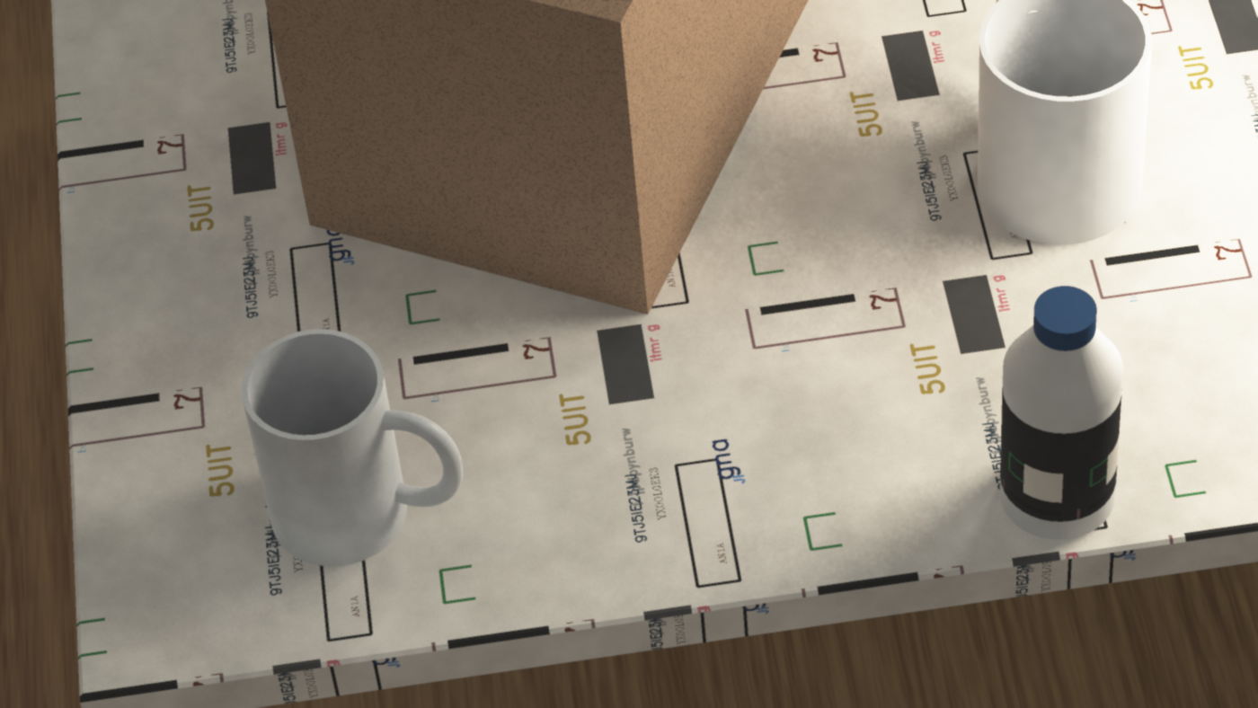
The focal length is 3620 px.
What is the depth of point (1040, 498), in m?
1.792
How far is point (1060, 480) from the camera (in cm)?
177.7
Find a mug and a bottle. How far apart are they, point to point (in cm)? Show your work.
Mug: at (345, 467), depth ~ 177.6 cm
Bottle: at (1060, 420), depth ~ 174.1 cm
Difference in the image plane ~ 34.8 cm
Depth difference = 177.6 - 174.1 = 3.5 cm
Straight-line distance = sqrt(difference in the image plane**2 + depth difference**2) = sqrt(34.8**2 + 3.5**2) = 35.0 cm
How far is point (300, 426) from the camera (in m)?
1.846
